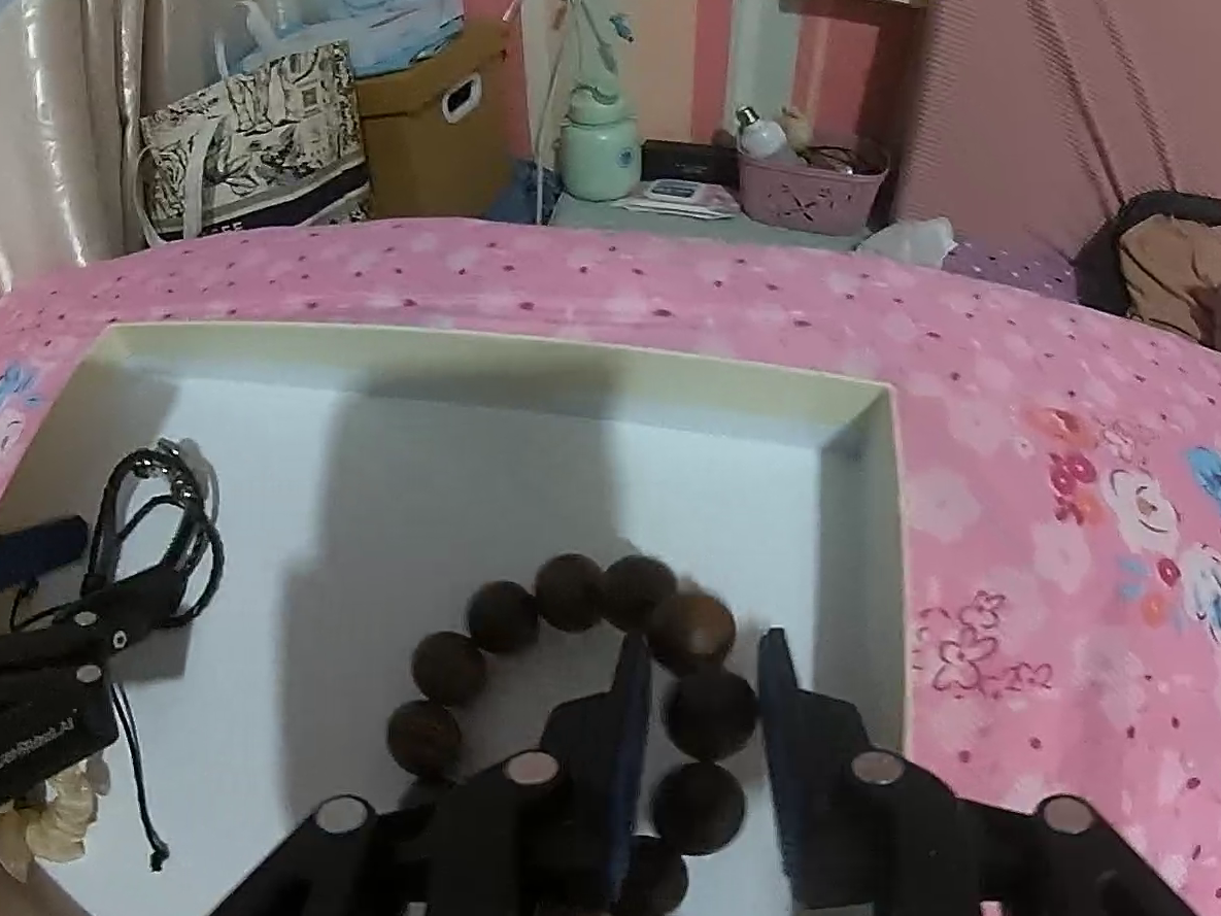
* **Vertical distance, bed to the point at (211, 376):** 0 mm
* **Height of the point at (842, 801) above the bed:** 75 mm
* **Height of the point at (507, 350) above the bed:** 20 mm
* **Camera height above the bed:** 154 mm
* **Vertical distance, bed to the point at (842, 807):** 75 mm
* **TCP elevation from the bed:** 27 mm
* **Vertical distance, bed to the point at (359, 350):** 16 mm
